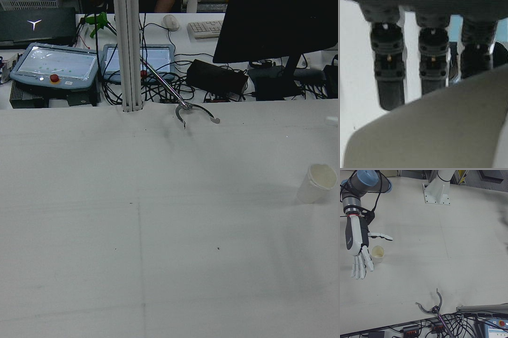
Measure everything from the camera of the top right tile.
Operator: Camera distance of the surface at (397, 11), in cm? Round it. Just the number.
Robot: 17
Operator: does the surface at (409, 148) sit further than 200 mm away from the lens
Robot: no
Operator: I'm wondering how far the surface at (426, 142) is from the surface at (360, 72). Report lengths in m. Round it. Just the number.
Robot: 0.21
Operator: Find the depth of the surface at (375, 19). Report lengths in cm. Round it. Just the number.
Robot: 17
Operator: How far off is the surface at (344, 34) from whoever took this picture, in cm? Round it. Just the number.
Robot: 29
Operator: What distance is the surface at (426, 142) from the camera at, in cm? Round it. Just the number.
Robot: 11
